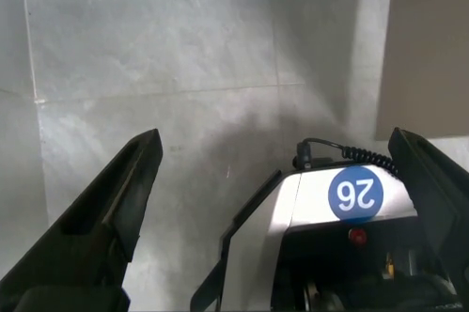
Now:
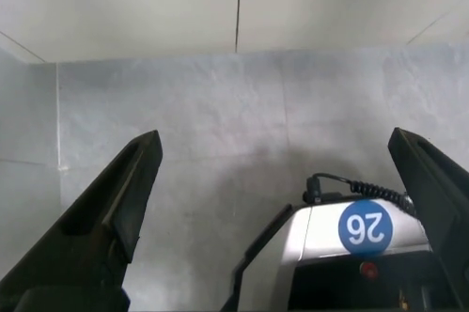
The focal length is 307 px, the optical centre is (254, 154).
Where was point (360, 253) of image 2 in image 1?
[349, 219]
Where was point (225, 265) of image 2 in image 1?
[215, 232]
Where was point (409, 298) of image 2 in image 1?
[395, 260]
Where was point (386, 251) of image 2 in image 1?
[376, 217]
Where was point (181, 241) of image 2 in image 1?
[171, 208]
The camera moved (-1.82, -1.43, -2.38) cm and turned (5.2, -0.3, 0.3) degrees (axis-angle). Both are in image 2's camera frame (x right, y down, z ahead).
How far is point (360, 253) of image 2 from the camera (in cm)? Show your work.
Same point in image 1: (349, 219)
Lens distortion: small
With the camera's turn undone = (349, 219) rotated by (-5.2, 0.3, -0.3) degrees = (353, 248)
Parallax in x = 353 - 360 = -7 px, too small to triangulate
Depth by eye: about 52.0 cm
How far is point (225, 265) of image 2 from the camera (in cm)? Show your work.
Same point in image 1: (215, 232)
Lens distortion: small
With the camera's turn undone = (215, 232) rotated by (-5.2, 0.3, -0.3) degrees = (216, 263)
Parallax in x = 216 - 225 = -9 px, too small to triangulate
Depth by eye: about 73.7 cm
